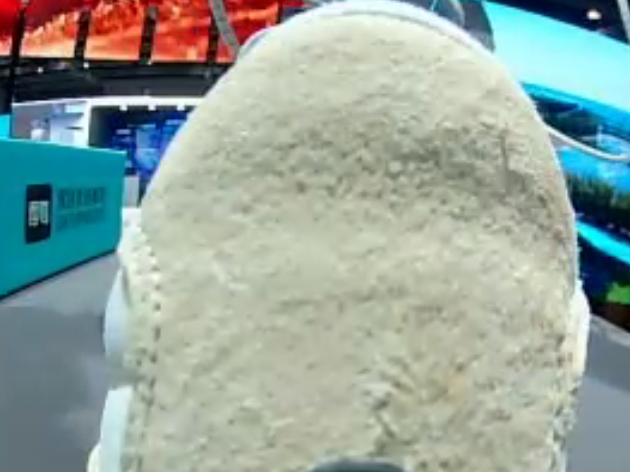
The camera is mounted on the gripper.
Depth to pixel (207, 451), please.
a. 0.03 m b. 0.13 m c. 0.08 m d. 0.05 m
d
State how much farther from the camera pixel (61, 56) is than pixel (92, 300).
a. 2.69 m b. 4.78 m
b
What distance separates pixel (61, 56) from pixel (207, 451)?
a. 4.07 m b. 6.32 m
b
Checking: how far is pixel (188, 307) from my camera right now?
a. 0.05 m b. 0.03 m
a
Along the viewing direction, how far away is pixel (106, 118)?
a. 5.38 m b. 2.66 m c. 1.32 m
a
